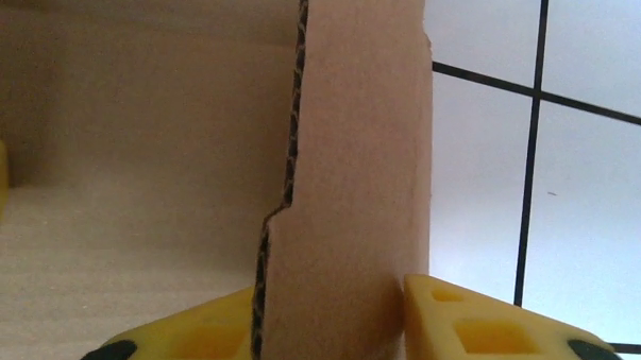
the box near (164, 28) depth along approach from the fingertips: 6.9 centimeters.
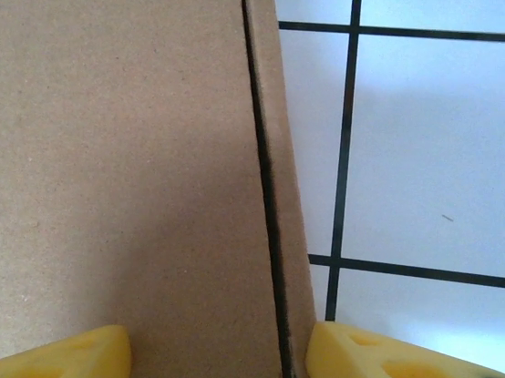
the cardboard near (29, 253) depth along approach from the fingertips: 2.2 centimeters.
